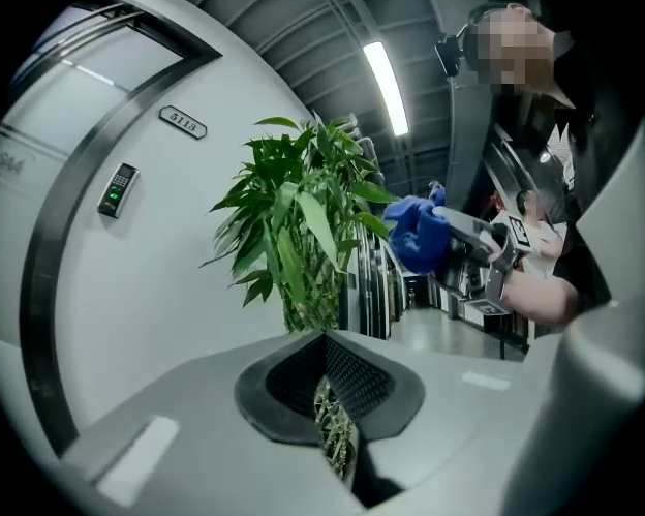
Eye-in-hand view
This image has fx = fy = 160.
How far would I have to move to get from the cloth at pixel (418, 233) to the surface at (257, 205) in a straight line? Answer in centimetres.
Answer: 40 cm
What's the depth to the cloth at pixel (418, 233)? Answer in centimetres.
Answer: 19 cm
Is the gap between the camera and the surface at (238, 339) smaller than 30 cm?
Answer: No
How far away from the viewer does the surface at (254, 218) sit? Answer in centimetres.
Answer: 36 cm
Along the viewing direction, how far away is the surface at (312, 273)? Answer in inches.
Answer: 17 in
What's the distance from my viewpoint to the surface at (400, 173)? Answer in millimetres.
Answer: 2517 mm
